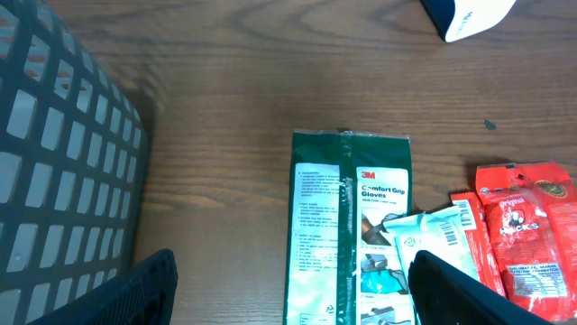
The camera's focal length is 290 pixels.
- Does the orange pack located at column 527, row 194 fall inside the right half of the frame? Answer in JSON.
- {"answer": "yes"}
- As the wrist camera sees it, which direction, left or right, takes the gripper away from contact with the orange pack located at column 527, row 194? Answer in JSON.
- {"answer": "left"}
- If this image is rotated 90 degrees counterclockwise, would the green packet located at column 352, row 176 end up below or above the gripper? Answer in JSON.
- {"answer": "above"}
